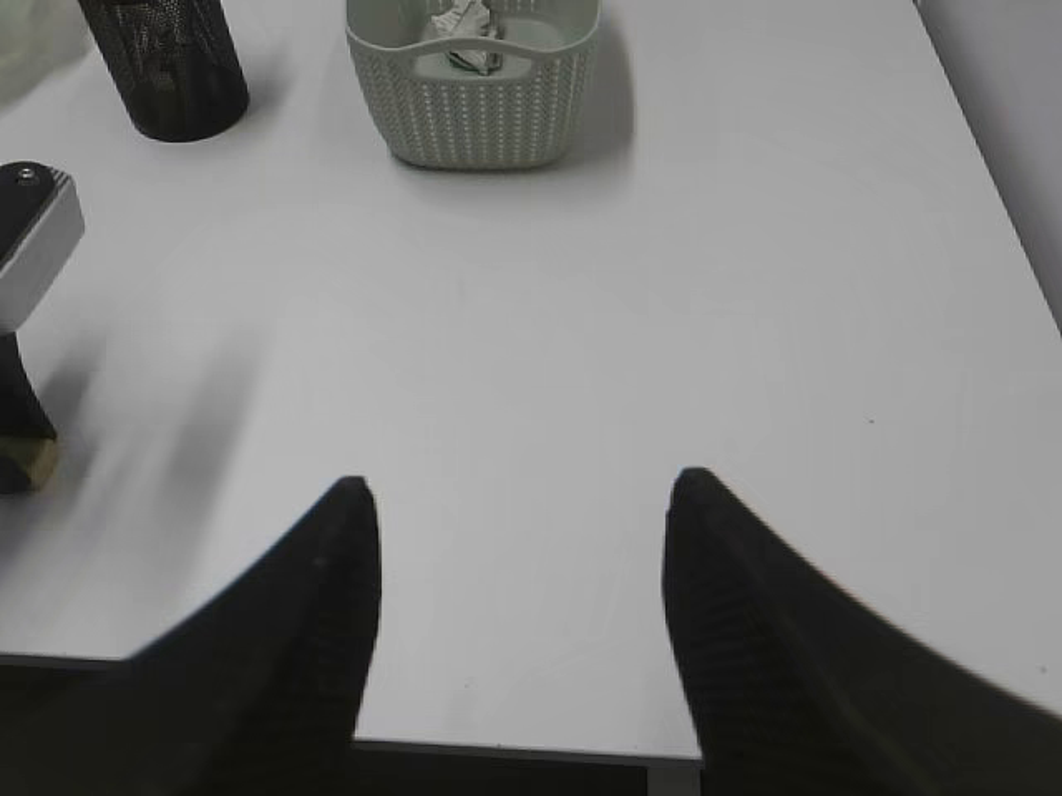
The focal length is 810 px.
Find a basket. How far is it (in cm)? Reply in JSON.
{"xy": [443, 116], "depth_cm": 46.8}
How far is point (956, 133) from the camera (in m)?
0.53
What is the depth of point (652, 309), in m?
0.44
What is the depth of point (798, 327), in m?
0.43
